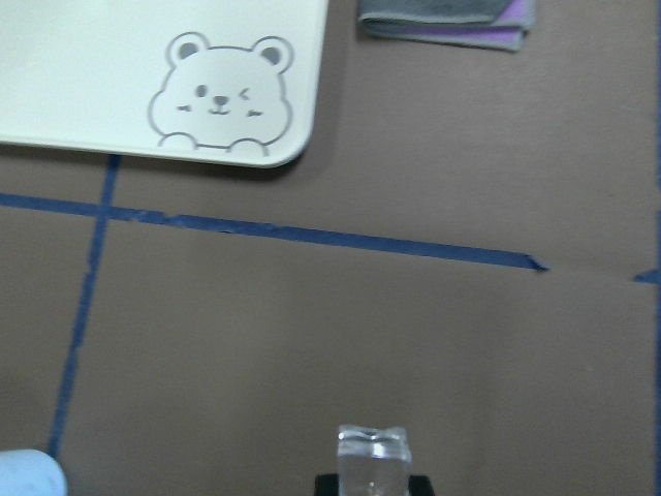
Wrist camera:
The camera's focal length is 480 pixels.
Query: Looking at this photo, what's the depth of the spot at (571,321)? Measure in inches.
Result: around 12.3 inches
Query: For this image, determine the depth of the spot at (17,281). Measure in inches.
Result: around 14.2 inches
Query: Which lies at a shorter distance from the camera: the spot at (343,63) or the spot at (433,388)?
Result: the spot at (433,388)
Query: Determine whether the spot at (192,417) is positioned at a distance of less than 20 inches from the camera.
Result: yes
